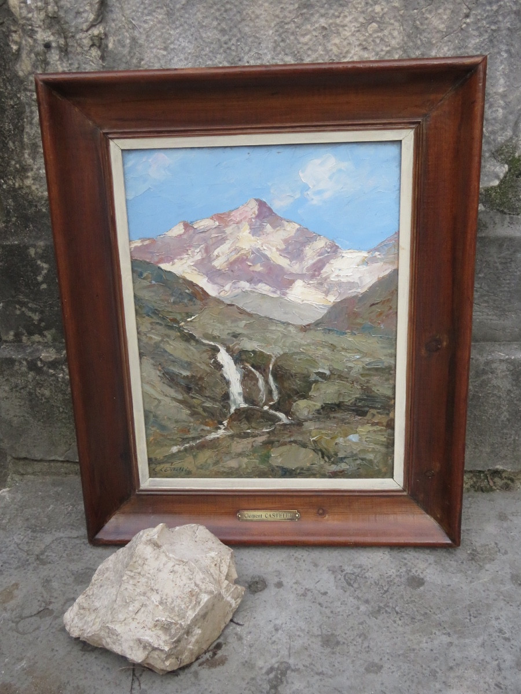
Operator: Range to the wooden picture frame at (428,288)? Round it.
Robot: Maybe 80 cm.
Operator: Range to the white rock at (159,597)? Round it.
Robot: Maybe 69 cm.
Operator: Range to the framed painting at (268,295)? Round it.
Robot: Maybe 82 cm.
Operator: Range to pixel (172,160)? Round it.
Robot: Maybe 79 cm.
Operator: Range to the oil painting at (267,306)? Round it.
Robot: Maybe 82 cm.
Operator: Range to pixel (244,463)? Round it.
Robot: Maybe 86 cm.
